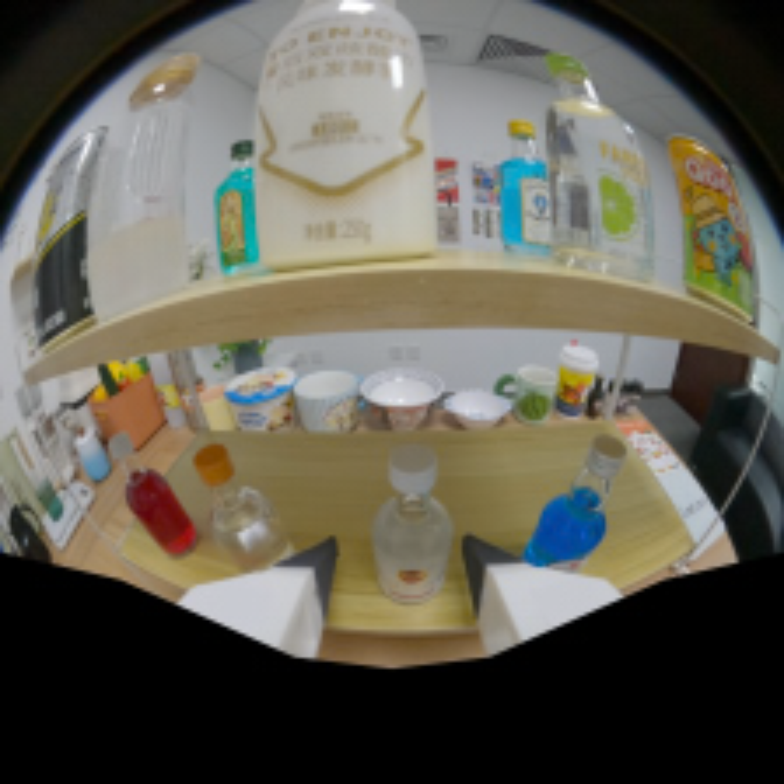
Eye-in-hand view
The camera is 17.3 centimetres above the shelf.
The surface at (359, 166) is 19.3 centimetres above the shelf.
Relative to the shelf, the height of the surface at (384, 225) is 17.8 centimetres.
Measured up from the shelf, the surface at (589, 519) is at 6.2 centimetres.
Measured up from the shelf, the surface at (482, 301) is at 16.3 centimetres.
